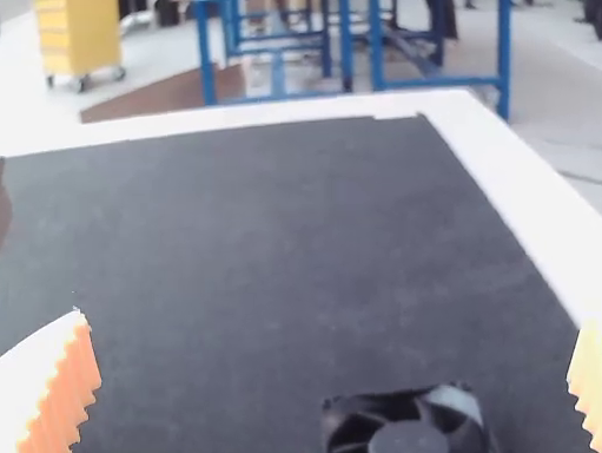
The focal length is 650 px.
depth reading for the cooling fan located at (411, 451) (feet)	1.1
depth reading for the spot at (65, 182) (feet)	2.7
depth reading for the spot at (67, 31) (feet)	13.7
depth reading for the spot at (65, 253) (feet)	2.1
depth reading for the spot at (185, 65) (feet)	15.8
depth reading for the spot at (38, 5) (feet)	14.0
